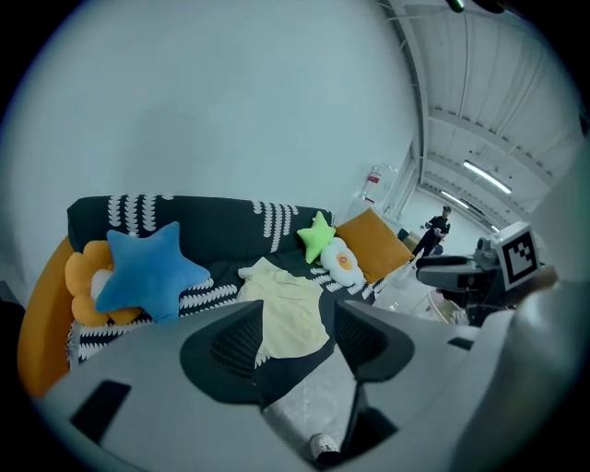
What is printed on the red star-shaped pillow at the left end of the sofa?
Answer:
The star-shaped pillow at the left end of the sofa is blue, not red, and no print is visible on it.
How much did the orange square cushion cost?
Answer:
The photo can't show what the orange square cushion cost.
How much farther from the camera is the surface at (352, 204) than the point located at (290, 309)? (in inches)
Answer:
Depth difference is 38.2 in.
What's the distance to the surface at (363, 162) from the camera position? (in inches)
Answer:
I'd say 47.0 in.
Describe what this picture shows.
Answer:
A wide-angle view past a gripper shows a sofa with a dark patterned cover, colorful cushions and a pale yellow cloth, with a person standing in the background of a large room.
Camera-to-surface at (230, 118) range? (in inches)
Answer:
The camera is 16.5 in from the surface at (230, 118).
